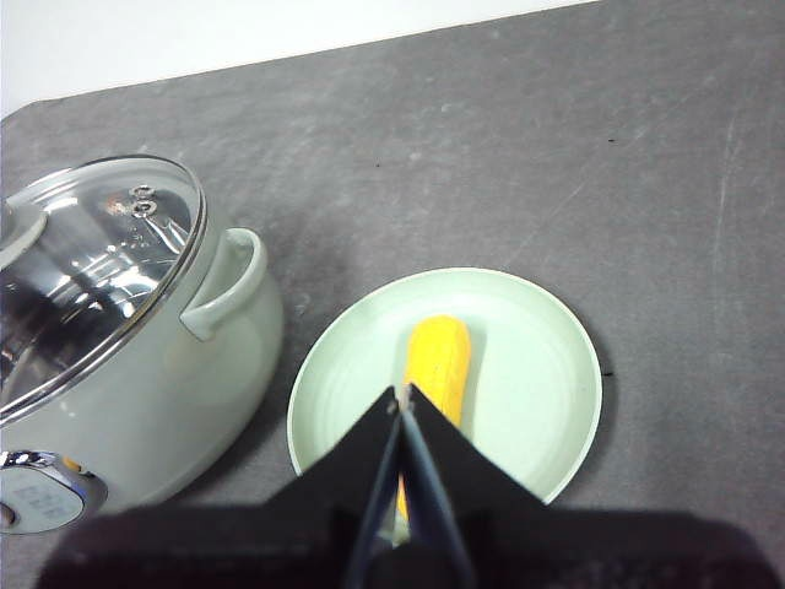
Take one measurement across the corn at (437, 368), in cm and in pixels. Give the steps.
True size: about 3.8 cm
Opposite edges: (408, 364), (466, 373)
Apparent size = sqrt((466 - 408)^2 + (373 - 364)^2) = 59 px
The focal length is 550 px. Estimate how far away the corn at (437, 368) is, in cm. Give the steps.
Depth = focal length * true size / apparent size = 550 * 3.8 / 59 = 35.4 cm
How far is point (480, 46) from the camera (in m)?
0.680
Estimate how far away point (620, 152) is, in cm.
48.1
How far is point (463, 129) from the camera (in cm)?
57.4
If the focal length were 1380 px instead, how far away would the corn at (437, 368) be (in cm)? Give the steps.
Depth = focal length * true size / apparent size = 1380 * 3.8 / 59 = 88.9 cm
